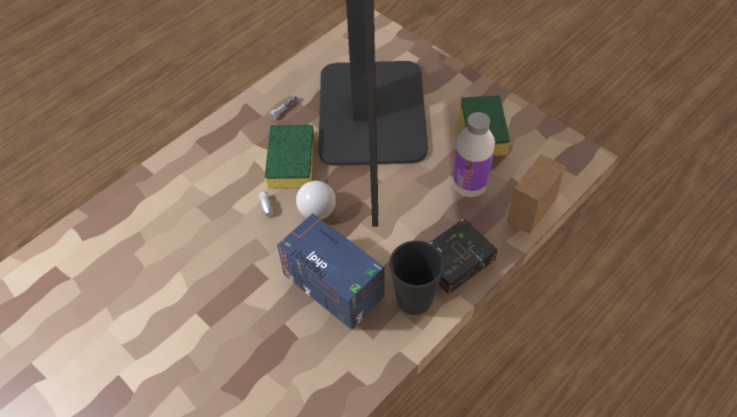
Measured from the camera, the farther of point (x=322, y=29) and the box at (x=332, y=270) is point (x=322, y=29).
From the viewpoint of this photo, point (x=521, y=67) is 2114mm away.
Weighing point (x=329, y=267) against point (x=535, y=262) for camera distance, the nearer is point (x=329, y=267).
In this photo, of point (x=296, y=41) and the ball at (x=315, y=199), the more distant one is point (x=296, y=41).
The distance separating the ball at (x=315, y=199) and the plug at (x=266, y=204) is roughly 84mm.
Judging by eye, the plug at (x=266, y=204) is 1082mm from the camera.
From the viewpoint of this photo, point (x=308, y=157) is 1118mm away.
